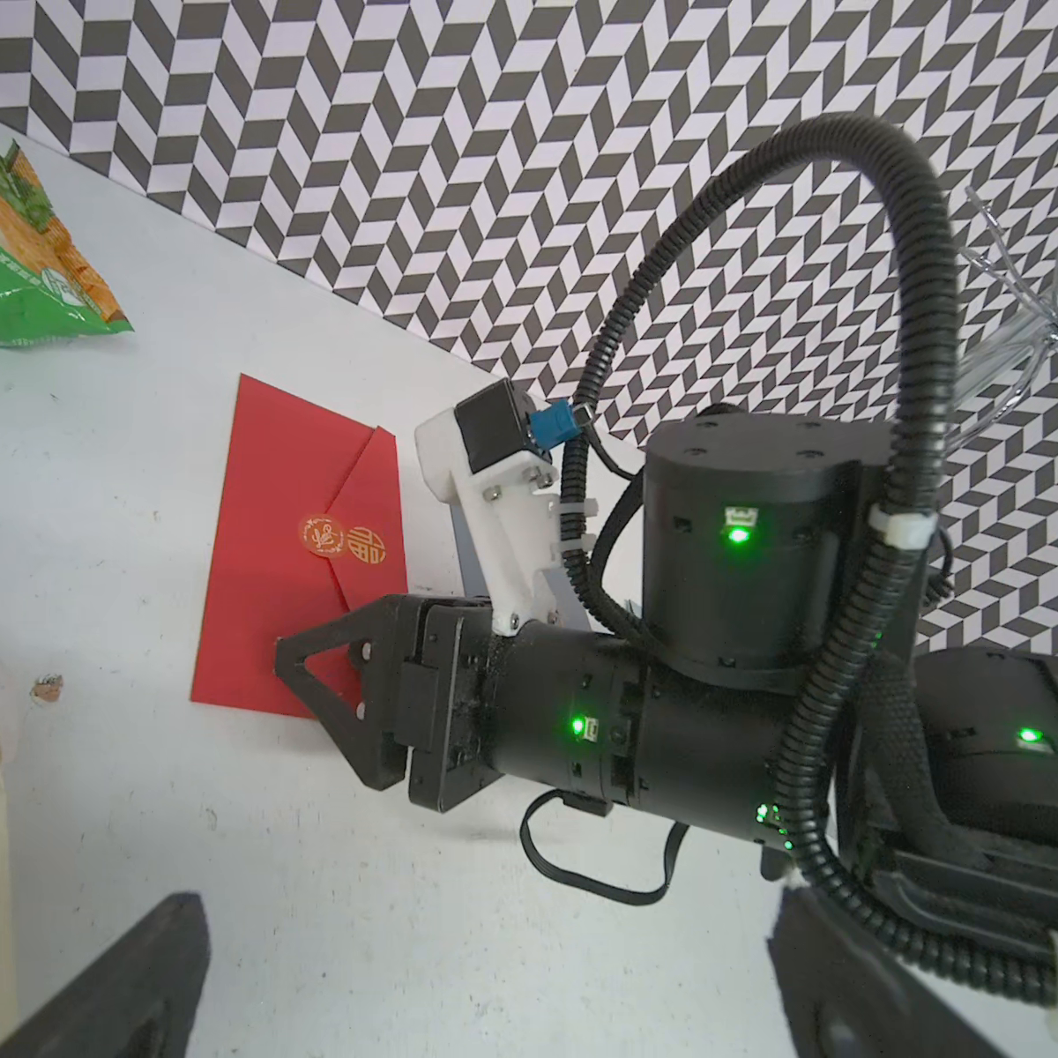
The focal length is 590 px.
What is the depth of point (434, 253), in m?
0.520
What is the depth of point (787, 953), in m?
0.085
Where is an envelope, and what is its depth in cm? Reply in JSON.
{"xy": [308, 556], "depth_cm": 34.4}
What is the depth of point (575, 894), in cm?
31.0
